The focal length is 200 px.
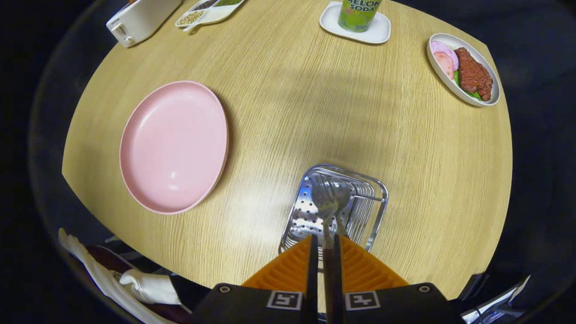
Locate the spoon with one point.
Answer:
[332, 198]

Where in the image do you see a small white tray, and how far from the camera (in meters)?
(332, 20), 0.298 meters

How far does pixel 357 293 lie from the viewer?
0.211ft

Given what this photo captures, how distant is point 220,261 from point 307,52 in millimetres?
391

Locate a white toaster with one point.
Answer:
[143, 13]

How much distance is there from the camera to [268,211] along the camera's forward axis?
0.849ft

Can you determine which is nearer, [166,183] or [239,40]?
[166,183]

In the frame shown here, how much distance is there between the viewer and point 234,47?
30.4cm

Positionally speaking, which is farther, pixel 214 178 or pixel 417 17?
pixel 417 17

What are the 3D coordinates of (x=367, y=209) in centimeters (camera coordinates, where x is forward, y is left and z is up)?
(24.5, -10.1, -7.2)

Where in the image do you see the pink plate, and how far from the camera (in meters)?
[174, 147], 0.275 meters

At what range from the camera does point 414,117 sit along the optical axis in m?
0.26

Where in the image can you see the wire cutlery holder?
(375, 198)

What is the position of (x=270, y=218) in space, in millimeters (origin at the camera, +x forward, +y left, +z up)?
(257, 25, -84)

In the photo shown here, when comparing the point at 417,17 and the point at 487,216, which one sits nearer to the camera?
the point at 487,216

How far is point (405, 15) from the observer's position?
0.30 m

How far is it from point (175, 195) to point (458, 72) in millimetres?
551

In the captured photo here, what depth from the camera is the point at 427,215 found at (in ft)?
0.78

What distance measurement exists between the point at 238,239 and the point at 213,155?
132mm

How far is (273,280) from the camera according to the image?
8.9 cm

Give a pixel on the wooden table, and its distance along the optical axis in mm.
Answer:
(297, 97), 281 mm

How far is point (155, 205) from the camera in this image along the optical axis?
25.0 centimetres

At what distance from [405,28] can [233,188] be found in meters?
0.49
